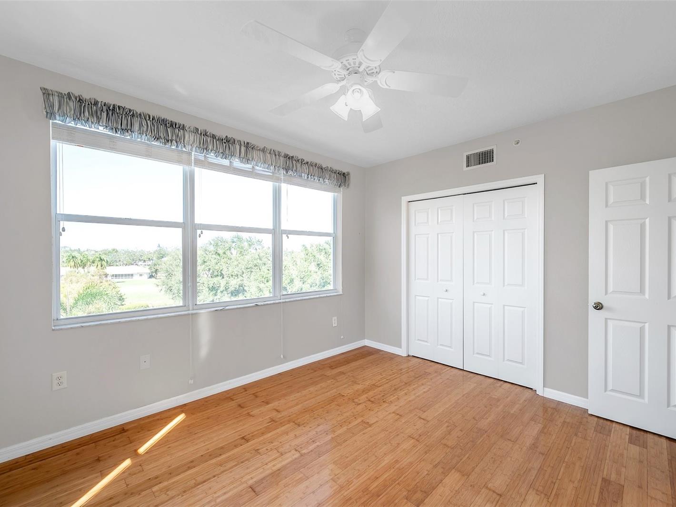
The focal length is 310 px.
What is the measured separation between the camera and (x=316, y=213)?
4.09 metres

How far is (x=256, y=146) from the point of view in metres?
3.34

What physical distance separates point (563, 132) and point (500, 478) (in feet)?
9.55

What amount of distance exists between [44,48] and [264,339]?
9.43ft

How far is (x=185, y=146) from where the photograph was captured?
9.39 feet

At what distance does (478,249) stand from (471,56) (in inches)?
80.4

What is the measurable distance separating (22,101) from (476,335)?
4435mm

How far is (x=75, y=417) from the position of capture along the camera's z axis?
2371 mm

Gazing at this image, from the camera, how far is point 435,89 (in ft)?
5.83

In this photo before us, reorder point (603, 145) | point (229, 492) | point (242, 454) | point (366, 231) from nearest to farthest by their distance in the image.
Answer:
1. point (229, 492)
2. point (242, 454)
3. point (603, 145)
4. point (366, 231)

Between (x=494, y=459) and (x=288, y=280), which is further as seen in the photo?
(x=288, y=280)

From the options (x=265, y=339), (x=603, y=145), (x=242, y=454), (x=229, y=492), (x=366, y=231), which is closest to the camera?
(x=229, y=492)

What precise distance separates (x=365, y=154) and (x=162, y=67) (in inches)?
95.8

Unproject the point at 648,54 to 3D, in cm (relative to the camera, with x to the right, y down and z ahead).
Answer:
(204, -131, 195)

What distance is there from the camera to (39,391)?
2250mm

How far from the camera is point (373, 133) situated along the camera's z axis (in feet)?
10.9

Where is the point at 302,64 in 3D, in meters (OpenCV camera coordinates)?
(-0.24, -1.31, 2.15)

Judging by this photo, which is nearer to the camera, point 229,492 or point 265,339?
point 229,492

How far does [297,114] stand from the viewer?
293 cm

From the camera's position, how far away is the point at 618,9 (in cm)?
160

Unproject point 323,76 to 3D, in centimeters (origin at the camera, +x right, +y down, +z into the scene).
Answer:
(-10, -131, 231)

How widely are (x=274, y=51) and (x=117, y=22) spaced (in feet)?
2.89

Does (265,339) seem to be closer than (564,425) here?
No
